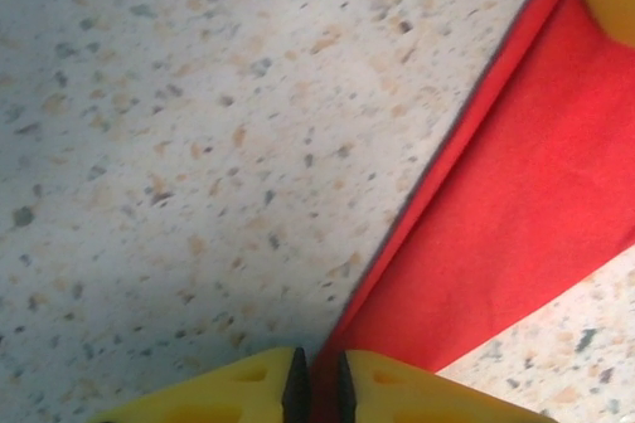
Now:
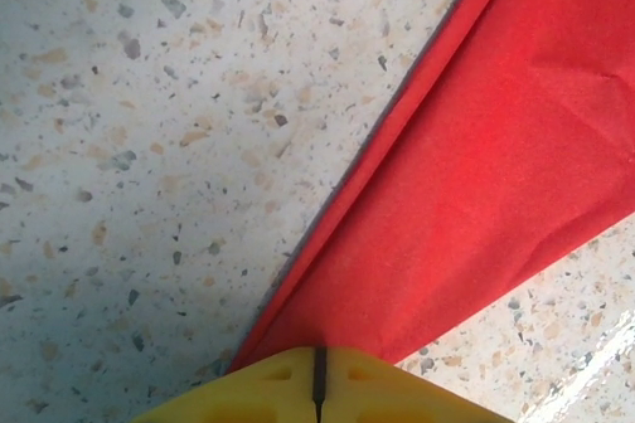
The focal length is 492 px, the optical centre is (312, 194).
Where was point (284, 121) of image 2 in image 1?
[408, 27]
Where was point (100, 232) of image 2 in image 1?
[240, 134]
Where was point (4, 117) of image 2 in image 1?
[159, 29]
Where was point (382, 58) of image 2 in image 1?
out of view
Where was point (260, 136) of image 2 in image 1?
[385, 42]
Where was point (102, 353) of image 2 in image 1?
[242, 250]
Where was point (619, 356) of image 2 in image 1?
out of view
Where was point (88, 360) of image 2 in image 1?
[229, 256]
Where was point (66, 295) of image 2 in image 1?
[210, 193]
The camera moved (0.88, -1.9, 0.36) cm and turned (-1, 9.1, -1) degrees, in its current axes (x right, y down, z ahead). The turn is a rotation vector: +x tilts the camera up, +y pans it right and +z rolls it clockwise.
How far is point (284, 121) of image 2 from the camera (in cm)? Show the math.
Match in image 1: (408, 27)
Lens distortion: small
Corrected for the turn = (408, 27) rotated by (1, -9.1, 1) degrees = (332, 22)
Disparity in y = 22 − 121 = -99 px
Pixels from centre = 22 − 194 = -172 px
Depth = (focal length × move down − pixels from centre × move ahead) / disparity = (492 × (-1.9) − (-172) × 0.36) / (-99) = (-934.8 − (-61.92)) / (-99) = -872.88 / (-99) = 8.8 cm
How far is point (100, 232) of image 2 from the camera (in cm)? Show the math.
Match in image 1: (240, 134)
Lens distortion: small
Corrected for the turn = (240, 134) rotated by (1, -9.1, 1) degrees = (159, 121)
Disparity in y = 121 − 232 = -111 px
Pixels from centre = 121 − 194 = -73 px
Depth = (focal length × move down − pixels from centre × move ahead) / disparity = (492 × (-1.9) − (-73) × 0.36) / (-111) = (-934.8 − (-26.28)) / (-111) = -908.52 / (-111) = 8.2 cm
